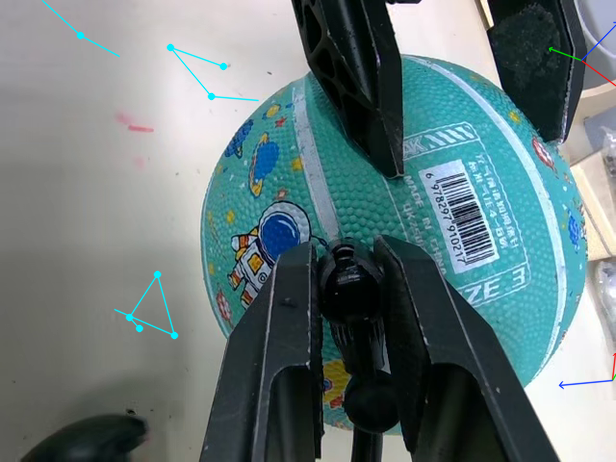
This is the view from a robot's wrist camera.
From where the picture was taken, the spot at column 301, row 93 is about 12.5 centimeters away.
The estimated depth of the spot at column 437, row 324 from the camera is 6.5 centimeters.
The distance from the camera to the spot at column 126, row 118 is 20.4 centimeters.
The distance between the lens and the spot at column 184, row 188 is 20.7 centimeters.
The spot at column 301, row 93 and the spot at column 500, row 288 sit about 8.5 centimeters from each other.
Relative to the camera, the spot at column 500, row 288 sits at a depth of 10.2 centimeters.
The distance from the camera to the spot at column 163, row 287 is 18.8 centimeters.
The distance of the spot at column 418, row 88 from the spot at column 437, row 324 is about 8.2 centimeters.
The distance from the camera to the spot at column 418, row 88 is 11.7 centimeters.
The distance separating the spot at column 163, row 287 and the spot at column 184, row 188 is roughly 5.6 centimeters.
